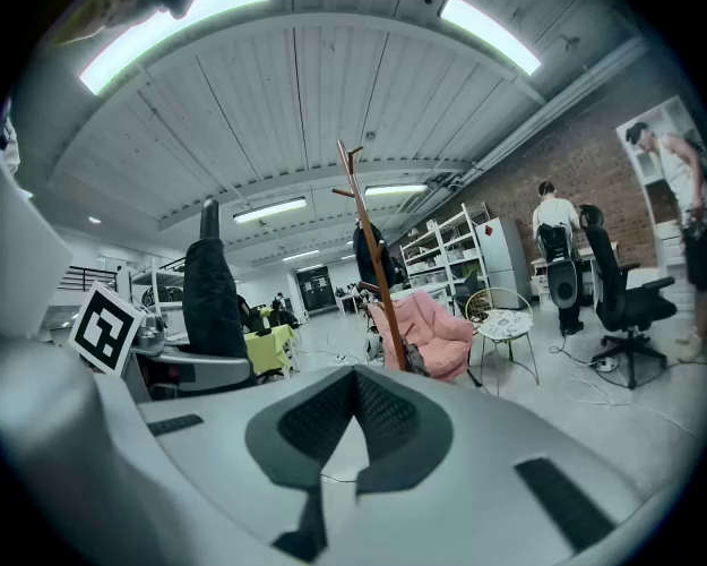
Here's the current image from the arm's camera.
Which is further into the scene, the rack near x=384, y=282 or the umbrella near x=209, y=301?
rack
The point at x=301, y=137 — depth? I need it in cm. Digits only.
155.0
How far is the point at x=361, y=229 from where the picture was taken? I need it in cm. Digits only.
66.6
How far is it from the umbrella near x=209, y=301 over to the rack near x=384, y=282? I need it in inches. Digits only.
20.7
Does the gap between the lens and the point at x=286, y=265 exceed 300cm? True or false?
true
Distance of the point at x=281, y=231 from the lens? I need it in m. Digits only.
3.818
